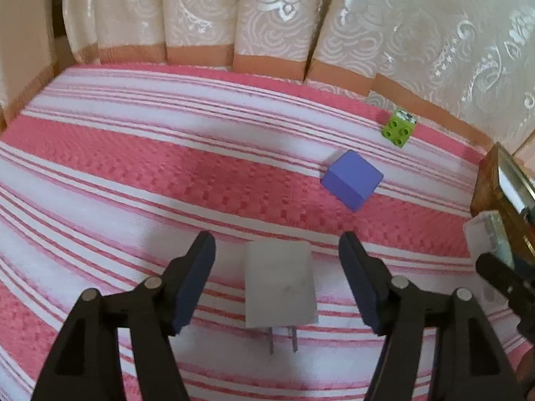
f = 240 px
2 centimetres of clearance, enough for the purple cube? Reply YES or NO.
NO.
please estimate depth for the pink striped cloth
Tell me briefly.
The pink striped cloth sits about 16.5 centimetres away.
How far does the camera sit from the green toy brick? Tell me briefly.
Its depth is about 24.5 centimetres.
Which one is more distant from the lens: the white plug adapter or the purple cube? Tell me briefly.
I think the purple cube.
